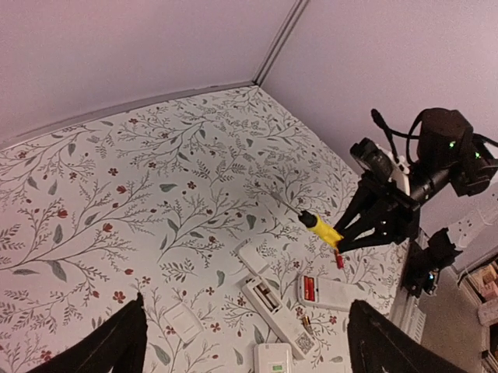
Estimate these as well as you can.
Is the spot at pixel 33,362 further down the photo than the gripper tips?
yes

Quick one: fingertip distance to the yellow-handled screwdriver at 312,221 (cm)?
19.1

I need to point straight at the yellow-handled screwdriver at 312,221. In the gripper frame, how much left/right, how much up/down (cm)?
6.8 right, 6.7 down

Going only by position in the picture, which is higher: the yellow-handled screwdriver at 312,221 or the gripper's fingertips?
the yellow-handled screwdriver at 312,221

